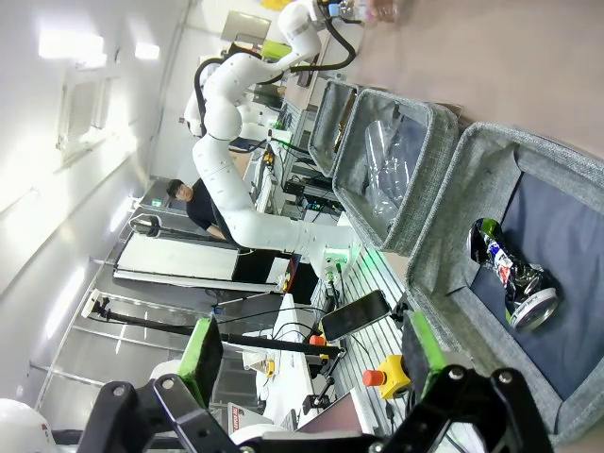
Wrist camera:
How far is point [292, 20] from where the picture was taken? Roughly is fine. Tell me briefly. It's about 916 mm away.
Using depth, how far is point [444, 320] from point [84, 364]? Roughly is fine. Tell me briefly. I'd say 3393 mm.
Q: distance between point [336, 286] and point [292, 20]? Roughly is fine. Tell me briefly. Around 866 mm, point to point.
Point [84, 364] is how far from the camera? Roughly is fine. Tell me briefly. The camera is 2629 mm from point [84, 364].
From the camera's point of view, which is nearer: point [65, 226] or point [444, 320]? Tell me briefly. Point [444, 320] is closer.
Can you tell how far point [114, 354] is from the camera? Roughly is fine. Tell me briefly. It's roughly 2879 mm from the lens.
